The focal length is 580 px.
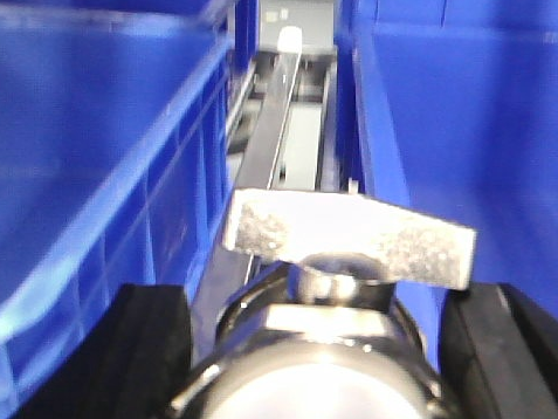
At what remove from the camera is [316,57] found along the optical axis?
1.16 m

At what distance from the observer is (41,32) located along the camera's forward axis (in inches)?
22.10

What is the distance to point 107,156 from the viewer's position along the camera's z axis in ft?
2.01

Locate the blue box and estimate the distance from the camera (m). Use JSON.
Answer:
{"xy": [525, 176], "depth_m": 0.586}

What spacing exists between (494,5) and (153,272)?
40.7cm

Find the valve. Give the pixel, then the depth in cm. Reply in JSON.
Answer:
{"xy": [317, 392], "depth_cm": 8.4}

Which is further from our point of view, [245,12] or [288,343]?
[245,12]

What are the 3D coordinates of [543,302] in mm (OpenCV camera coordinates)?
(214, 75, 466)

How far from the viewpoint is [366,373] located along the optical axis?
0.290 ft

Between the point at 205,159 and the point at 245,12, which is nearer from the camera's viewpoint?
the point at 205,159

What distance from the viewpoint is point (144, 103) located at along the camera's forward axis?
1.922ft

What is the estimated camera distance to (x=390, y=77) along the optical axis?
551 millimetres

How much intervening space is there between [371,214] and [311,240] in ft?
0.04

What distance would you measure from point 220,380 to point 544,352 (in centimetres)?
5.0

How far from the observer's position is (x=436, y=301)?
244mm

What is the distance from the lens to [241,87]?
98.3 cm

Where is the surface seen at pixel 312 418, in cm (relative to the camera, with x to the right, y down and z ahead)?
(0.5, 2.8, 7.9)

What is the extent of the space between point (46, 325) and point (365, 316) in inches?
6.73

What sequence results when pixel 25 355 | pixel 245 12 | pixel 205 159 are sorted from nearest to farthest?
pixel 25 355 < pixel 205 159 < pixel 245 12
